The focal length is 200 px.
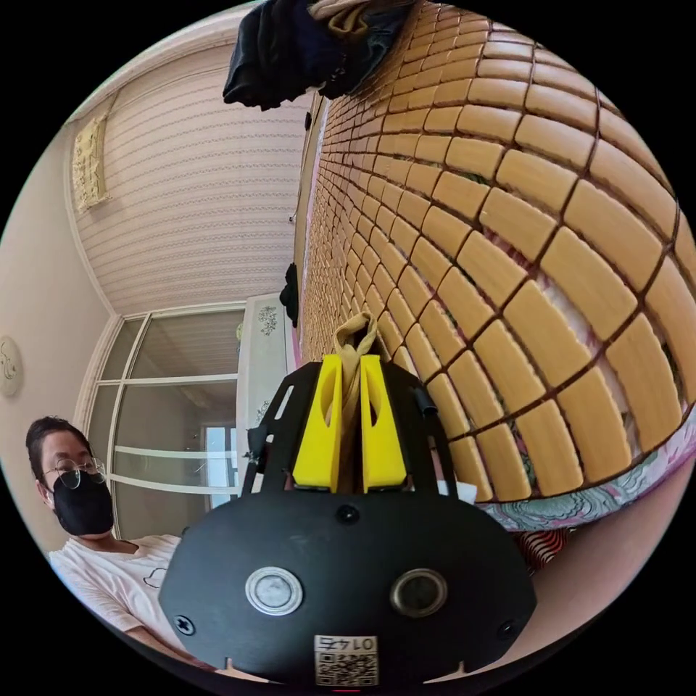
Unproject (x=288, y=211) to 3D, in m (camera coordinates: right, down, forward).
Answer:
(-0.471, -1.146, 1.344)

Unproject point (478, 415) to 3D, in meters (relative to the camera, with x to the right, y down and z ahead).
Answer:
(0.061, 0.028, 0.082)

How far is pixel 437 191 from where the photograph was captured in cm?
8.7

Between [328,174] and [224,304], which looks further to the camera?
[224,304]

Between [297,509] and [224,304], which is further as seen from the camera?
[224,304]

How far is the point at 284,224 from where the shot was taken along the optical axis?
1.427 meters

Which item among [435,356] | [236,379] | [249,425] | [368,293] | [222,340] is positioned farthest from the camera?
[222,340]

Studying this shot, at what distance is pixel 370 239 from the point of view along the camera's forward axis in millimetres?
181

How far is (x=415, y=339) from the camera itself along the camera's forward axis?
0.420ft

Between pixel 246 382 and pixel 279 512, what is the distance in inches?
61.77

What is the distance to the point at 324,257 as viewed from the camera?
1.373ft

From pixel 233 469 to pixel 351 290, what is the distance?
147.0 centimetres

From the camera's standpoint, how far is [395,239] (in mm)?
137

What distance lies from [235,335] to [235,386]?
1.990ft

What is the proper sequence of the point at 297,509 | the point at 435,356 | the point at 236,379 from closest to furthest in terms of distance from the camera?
1. the point at 297,509
2. the point at 435,356
3. the point at 236,379

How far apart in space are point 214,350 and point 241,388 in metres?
0.673

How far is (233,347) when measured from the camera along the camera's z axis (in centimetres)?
178.3

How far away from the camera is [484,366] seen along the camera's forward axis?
0.078 m

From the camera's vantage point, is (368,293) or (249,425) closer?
(368,293)

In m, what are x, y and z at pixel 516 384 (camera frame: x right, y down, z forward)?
(0.066, 0.011, 0.063)

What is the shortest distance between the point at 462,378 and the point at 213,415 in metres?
1.760

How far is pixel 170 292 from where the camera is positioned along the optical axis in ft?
5.130
